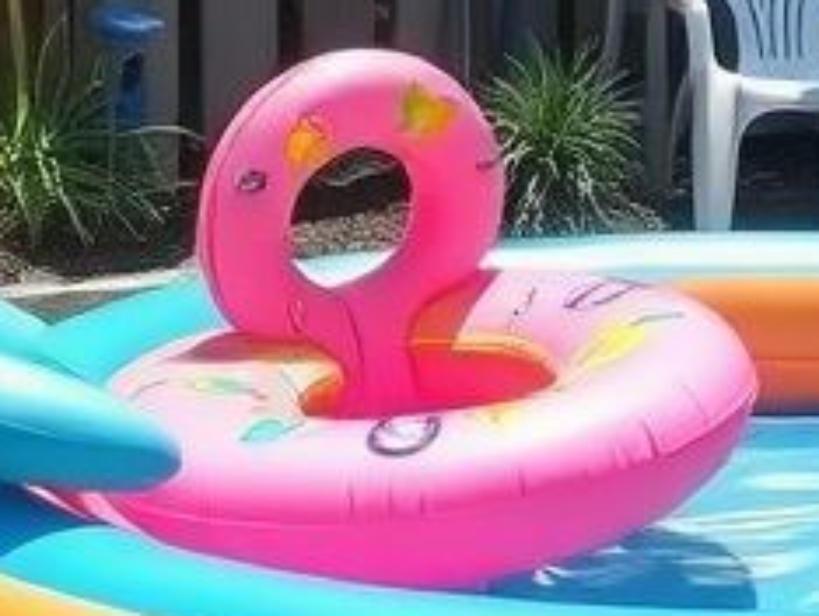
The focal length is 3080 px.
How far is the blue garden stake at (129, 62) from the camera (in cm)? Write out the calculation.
Endpoints: (141, 10), (119, 128)
Physical size ≈ 25.5 cm
Size in the image = √((141 - 119)² + (128 - 10)²) = 120 px
Depth = focal length · physical size / size in the image = 3080 · 25.5 / 120 = 654.5 cm
